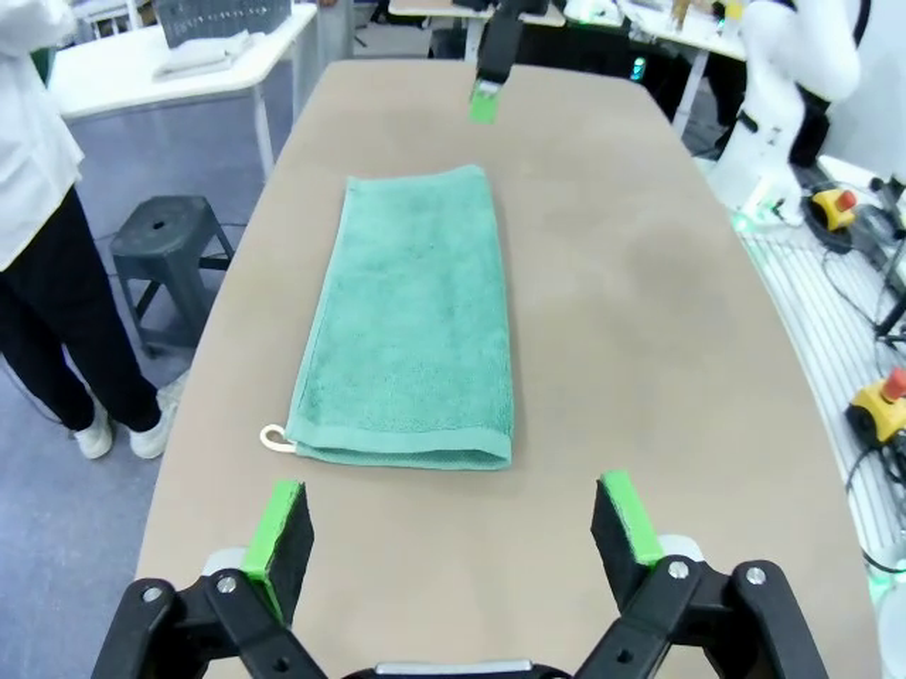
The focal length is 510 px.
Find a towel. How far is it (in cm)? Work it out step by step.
Position in the image: (412, 333)
Opposite edges: (316, 310), (506, 320)
Size in the image = sqrt((506 - 316)^2 + (320 - 310)^2) = 190 px
Actual size: about 17.2 cm
Distance from the camera = focal length * actual size / size in the image = 510 * 17.2 / 190 = 46.2 cm
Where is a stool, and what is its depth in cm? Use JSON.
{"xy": [171, 241], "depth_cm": 120.2}
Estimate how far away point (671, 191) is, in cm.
62.9
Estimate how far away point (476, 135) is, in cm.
67.5
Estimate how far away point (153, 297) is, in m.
1.56
